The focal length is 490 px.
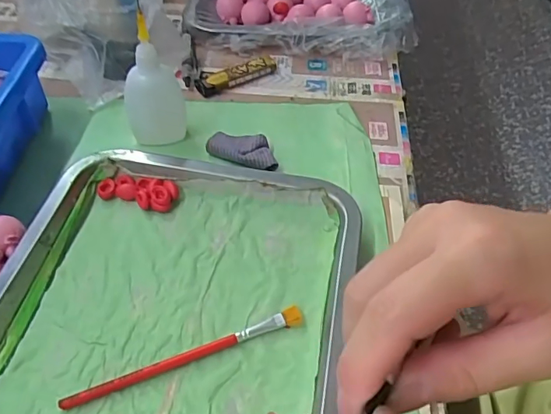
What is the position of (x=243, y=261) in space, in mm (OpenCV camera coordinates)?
(-21, 36, 330)

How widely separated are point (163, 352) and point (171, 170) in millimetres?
135

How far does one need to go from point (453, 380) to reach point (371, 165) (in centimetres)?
25.7

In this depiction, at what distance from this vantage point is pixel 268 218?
1.160 feet

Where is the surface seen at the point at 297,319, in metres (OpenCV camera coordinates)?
(0.013, 0.068, 0.297)

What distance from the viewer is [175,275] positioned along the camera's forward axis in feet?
1.05

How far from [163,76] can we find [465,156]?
1.31 metres

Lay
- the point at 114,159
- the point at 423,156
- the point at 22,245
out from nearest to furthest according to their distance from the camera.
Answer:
the point at 22,245 → the point at 114,159 → the point at 423,156

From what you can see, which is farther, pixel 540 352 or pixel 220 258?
pixel 220 258

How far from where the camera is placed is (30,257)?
30.7 centimetres

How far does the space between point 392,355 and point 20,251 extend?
0.26m

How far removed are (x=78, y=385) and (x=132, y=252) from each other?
91 millimetres

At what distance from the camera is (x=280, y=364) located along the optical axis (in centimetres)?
28.3

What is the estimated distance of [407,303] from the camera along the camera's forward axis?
0.471 ft

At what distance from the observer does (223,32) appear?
0.49 m

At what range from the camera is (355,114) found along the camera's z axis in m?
0.44

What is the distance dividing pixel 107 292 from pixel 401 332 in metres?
0.22

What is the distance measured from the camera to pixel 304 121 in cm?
43.2

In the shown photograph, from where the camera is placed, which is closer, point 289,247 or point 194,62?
point 289,247

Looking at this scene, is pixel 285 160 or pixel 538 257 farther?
pixel 285 160

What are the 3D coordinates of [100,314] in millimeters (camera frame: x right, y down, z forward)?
(-108, 66, 302)

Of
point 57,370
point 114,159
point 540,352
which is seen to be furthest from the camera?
point 114,159

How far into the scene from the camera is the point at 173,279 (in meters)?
0.32
